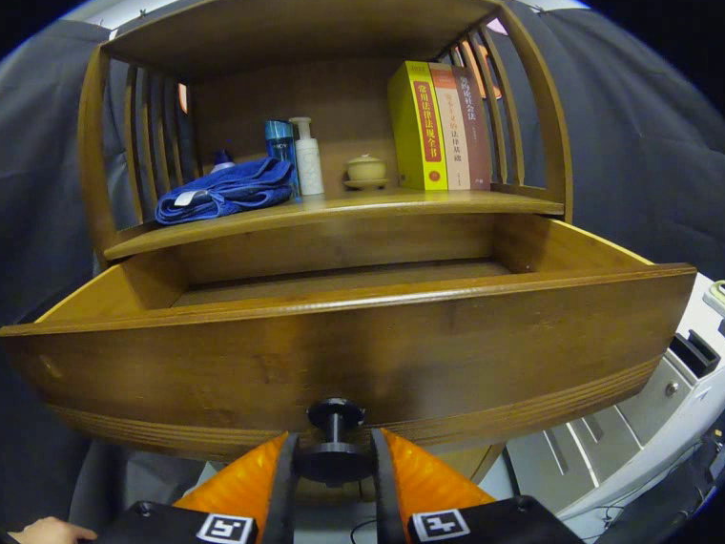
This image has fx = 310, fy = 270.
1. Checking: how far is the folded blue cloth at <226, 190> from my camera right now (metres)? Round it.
0.36 m
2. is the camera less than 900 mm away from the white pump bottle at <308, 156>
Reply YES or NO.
YES
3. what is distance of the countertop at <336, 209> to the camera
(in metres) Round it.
0.29 m
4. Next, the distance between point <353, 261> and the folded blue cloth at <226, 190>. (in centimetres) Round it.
22 cm
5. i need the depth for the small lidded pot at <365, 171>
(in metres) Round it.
0.54 m
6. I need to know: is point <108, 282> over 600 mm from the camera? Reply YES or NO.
NO
